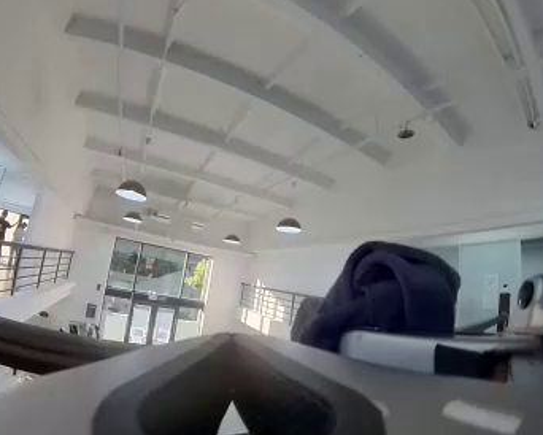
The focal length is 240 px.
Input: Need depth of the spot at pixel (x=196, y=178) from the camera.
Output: 5048 millimetres
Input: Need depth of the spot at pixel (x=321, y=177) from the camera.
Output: 5080 millimetres
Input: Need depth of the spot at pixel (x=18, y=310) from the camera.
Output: 2182 millimetres
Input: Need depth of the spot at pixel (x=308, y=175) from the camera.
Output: 4926 millimetres
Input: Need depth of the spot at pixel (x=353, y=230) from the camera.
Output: 4669 millimetres
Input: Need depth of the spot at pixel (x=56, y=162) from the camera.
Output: 3025 millimetres
